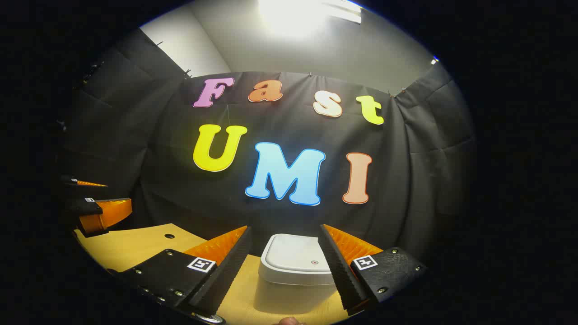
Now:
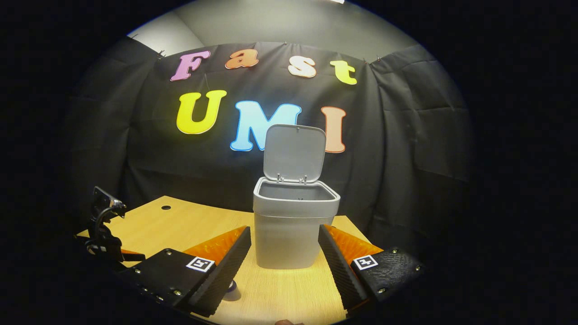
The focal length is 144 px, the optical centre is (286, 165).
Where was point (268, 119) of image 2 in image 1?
[289, 165]
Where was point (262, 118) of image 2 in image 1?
[282, 164]
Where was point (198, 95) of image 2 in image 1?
[218, 128]
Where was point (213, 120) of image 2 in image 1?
[231, 159]
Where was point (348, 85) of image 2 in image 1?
[375, 126]
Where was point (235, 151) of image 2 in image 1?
[250, 197]
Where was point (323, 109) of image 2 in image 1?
[348, 155]
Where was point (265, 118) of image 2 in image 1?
[285, 165]
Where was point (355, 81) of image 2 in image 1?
[381, 120]
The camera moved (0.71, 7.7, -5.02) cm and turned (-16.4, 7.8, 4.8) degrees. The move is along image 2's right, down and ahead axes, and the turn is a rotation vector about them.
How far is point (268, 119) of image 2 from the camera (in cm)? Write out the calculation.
Match in image 1: (289, 165)
Lens distortion: too large to triangulate
Depth by eye ≈ 72.0 cm
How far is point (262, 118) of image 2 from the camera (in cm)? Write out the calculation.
Match in image 1: (282, 164)
Lens distortion: too large to triangulate
Depth by eye ≈ 71.1 cm
